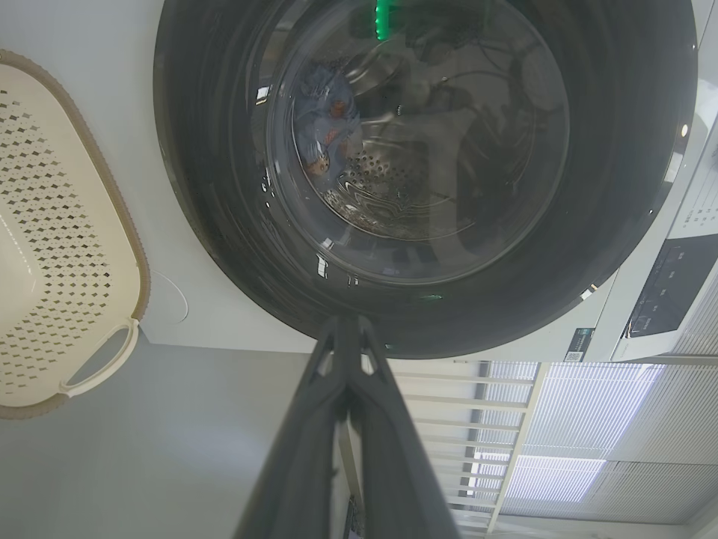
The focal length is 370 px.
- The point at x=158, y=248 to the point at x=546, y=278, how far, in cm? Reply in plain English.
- The distance separating the point at x=158, y=248 and the point at x=546, y=278 is roughly 46.3 cm.
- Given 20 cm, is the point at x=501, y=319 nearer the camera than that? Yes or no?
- no
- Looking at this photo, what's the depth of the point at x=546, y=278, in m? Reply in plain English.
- The point at x=546, y=278 lies at roughly 0.380 m from the camera.
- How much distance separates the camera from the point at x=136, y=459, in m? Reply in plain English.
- The point at x=136, y=459 sits 0.592 m from the camera.
